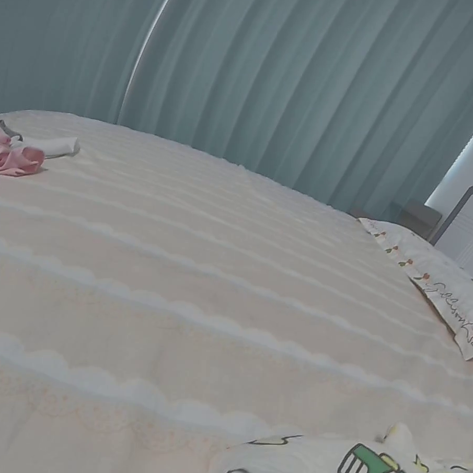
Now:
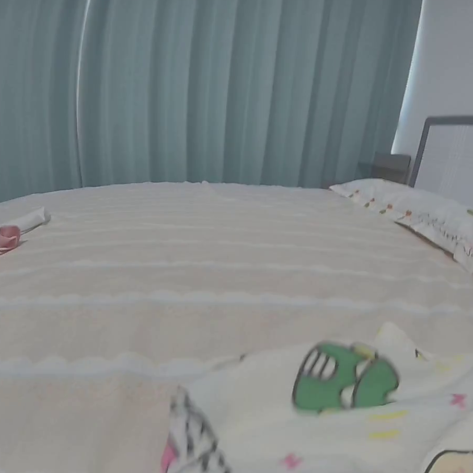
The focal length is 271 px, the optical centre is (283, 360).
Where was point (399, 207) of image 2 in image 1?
[419, 266]
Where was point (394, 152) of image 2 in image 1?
[427, 204]
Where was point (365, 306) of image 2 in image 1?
[374, 381]
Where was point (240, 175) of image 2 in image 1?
[277, 171]
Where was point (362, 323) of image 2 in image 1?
[370, 402]
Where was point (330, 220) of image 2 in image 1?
[354, 258]
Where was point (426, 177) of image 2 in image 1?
[450, 241]
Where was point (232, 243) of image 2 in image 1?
[261, 260]
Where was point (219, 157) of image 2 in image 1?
[263, 145]
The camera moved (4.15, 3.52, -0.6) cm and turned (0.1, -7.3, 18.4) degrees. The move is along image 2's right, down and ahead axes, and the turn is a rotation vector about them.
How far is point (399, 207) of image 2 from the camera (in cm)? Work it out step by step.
Match in image 1: (419, 266)
Lens distortion: too large to triangulate
Depth ~ 61.4 cm
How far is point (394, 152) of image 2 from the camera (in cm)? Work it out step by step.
Match in image 1: (427, 204)
Lens distortion: too large to triangulate
Depth ~ 120.9 cm
